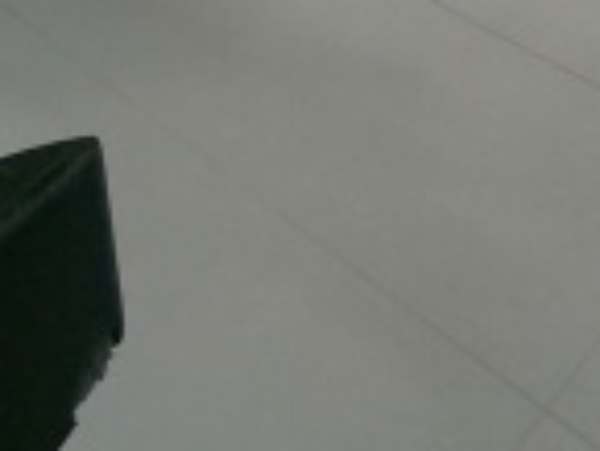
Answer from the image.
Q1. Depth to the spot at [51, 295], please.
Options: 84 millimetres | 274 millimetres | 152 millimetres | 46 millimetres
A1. 84 millimetres

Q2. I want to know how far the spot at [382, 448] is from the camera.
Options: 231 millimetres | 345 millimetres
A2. 231 millimetres

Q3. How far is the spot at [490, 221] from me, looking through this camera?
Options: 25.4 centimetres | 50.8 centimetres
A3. 25.4 centimetres

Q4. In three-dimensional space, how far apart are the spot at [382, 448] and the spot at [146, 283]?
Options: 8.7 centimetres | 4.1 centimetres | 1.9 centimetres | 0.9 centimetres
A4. 8.7 centimetres

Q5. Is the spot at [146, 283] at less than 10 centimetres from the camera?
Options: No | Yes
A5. No

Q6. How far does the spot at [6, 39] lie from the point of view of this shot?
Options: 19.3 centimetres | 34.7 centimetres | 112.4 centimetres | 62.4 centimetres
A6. 34.7 centimetres

